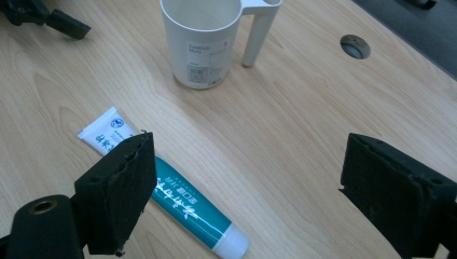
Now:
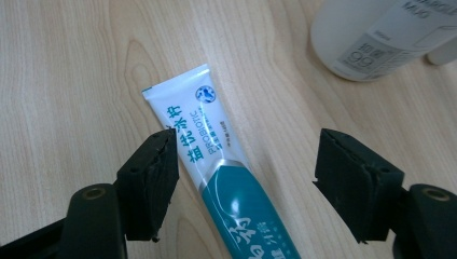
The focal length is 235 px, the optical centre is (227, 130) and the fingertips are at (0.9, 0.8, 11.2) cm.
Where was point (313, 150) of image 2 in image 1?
[199, 138]
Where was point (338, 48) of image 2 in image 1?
[184, 74]
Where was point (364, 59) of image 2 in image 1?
[198, 76]
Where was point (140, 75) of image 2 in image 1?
[73, 126]
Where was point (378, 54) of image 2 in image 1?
[200, 72]
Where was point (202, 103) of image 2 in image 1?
[116, 128]
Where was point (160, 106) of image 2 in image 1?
[91, 139]
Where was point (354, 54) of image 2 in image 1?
[191, 75]
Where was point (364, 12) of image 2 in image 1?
[180, 56]
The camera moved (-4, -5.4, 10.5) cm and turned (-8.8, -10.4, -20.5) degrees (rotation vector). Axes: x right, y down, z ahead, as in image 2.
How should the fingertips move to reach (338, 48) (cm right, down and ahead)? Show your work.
Match in image 1: (184, 74)
Lens distortion: small
With the camera's turn undone = (184, 74) rotated by (8.8, 10.4, 20.5) degrees = (255, 31)
Disparity in x = 255 - 338 = -83 px
Pixels from centre = 255 - 227 = 28 px
Depth = (focal length · move right - pixels from centre · move ahead) / disparity = (235 · (-4) - 28 · 10.5) / (-83) = (-940 - 294) / (-83) = -1234 / (-83) = 14.9 cm
Right of the camera = (x - centre x) · depth / focal length = (338 - 227) · 14.9 / 235 = 7.0 cm
Down from the camera = (y - centre y) · depth / focal length = (48 - 130) · 14.9 / 235 = -5.2 cm
From the fingertips = (right, down, depth) - fingertips = (7.0, -5.2, 14.9) - (0.9, 0.8, 11.2) = (6.1, -6.0, 3.7) cm
Would closing now pinch that exact spot? no
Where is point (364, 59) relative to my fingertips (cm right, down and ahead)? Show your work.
Match in image 1: (198, 76)
Lens distortion: small
With the camera's turn undone = (198, 76) rotated by (8.8, 10.4, 20.5) degrees = (268, 37)
Disparity in x = 268 - 364 = -96 px
Pixels from centre = 268 - 227 = 41 px
Depth = (focal length · move right - pixels from centre · move ahead) / disparity = (235 · (-4) - 41 · 10.5) / (-96) = (-940 - 430.5) / (-96) = -1370.5 / (-96) = 14.3 cm
Right of the camera ≈ 8.5 cm
Down from the camera ≈ -4.3 cm
From the fingertips = (right, down, depth) - fingertips = (8.5, -4.3, 14.3) - (0.9, 0.8, 11.2) = (7.6, -5.1, 3.1) cm
Would closing now pinch that exact spot? no
